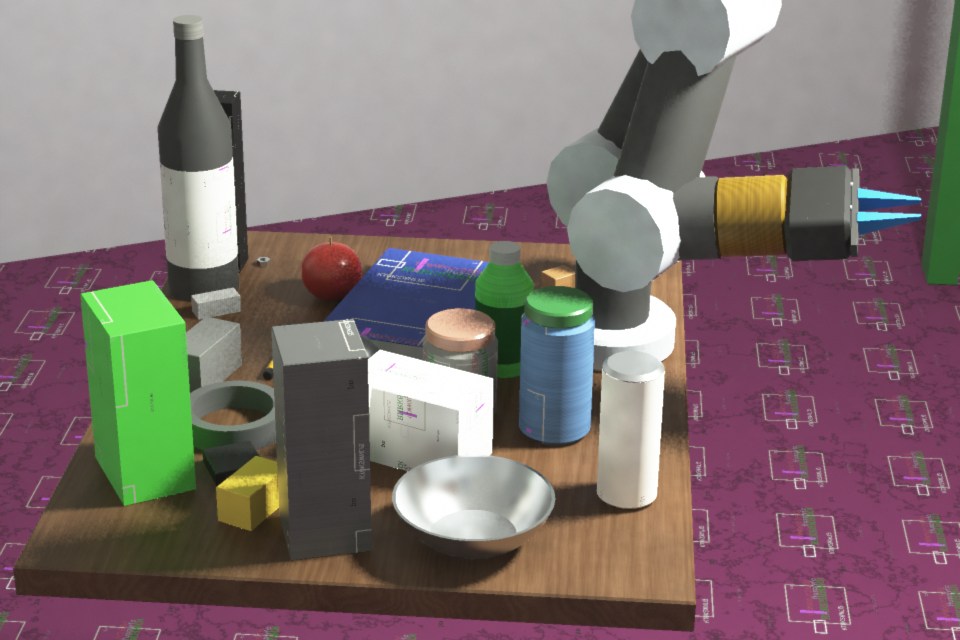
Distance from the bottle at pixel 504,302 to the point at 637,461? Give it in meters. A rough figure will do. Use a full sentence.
The distance of the point at 637,461 from the bottle at pixel 504,302 is about 0.3 m.
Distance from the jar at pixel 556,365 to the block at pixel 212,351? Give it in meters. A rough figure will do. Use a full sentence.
The distance of the block at pixel 212,351 from the jar at pixel 556,365 is about 0.3 m.
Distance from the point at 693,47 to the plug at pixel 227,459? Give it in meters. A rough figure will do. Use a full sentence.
The distance of the plug at pixel 227,459 from the point at 693,47 is about 0.6 m.
